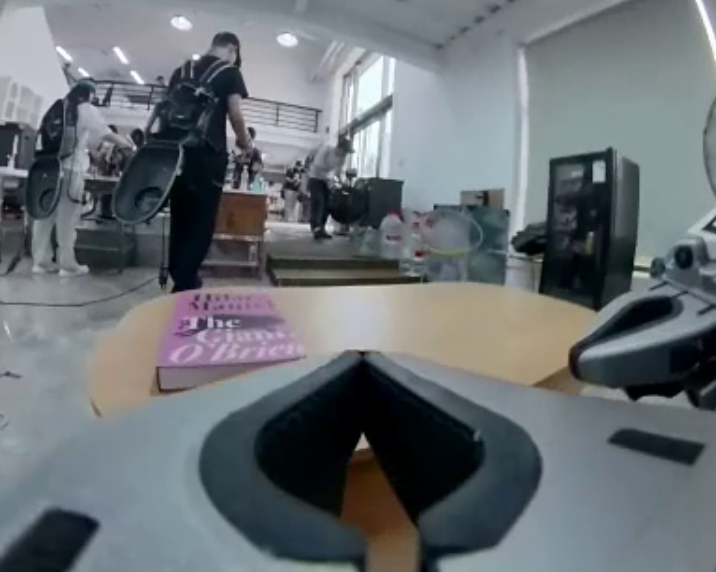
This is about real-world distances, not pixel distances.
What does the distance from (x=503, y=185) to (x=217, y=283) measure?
2.729m

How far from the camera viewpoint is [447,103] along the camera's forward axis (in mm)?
2911

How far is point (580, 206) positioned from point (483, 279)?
124.2cm

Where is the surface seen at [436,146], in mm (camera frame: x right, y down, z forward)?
(1030, -1754, 3232)

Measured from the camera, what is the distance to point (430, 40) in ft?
8.425

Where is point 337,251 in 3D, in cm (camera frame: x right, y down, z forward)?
(-22.1, -36.5, 301.1)

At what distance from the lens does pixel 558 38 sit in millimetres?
1634

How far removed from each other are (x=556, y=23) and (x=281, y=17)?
2.721 m

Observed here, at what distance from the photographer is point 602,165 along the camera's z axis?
1020mm

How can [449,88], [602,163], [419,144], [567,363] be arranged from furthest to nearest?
1. [419,144]
2. [449,88]
3. [602,163]
4. [567,363]

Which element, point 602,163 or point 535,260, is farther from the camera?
point 535,260

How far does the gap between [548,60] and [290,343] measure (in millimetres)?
3214

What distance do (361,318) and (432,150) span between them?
345.3 cm

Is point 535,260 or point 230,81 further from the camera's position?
point 535,260

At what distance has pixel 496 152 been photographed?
2.420 m

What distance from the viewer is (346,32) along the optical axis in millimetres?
2259

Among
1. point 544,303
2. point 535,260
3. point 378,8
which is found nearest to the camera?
point 544,303

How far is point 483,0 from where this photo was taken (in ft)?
5.700

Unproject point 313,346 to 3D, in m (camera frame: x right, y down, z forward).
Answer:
(-0.065, 0.090, 0.421)

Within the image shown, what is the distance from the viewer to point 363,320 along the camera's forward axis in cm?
54.3

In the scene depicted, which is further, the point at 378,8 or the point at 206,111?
the point at 378,8

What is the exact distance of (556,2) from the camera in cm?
134.1

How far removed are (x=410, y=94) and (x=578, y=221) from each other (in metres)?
3.525
